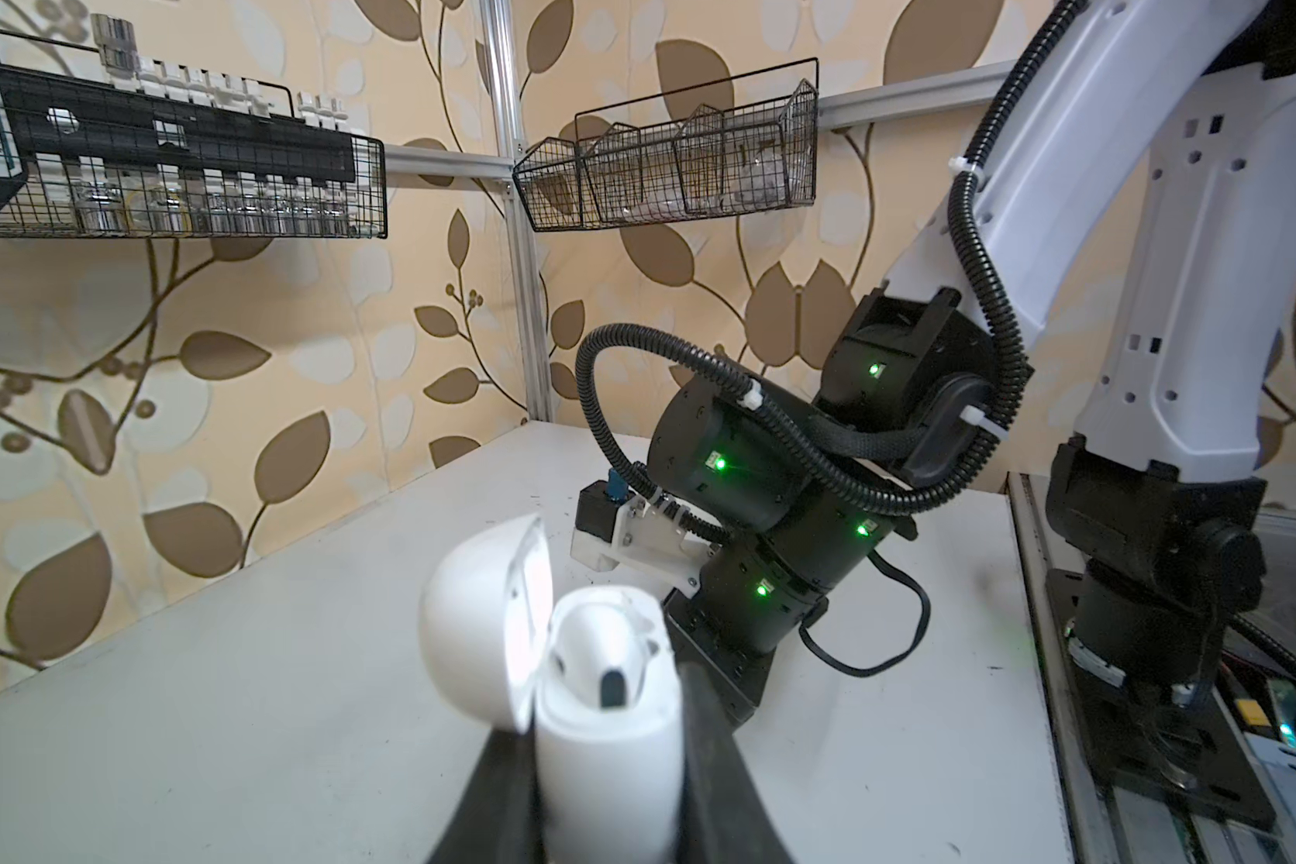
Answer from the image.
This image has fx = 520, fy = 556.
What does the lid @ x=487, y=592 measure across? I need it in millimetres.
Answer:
20
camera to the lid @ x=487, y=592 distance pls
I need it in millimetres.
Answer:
77
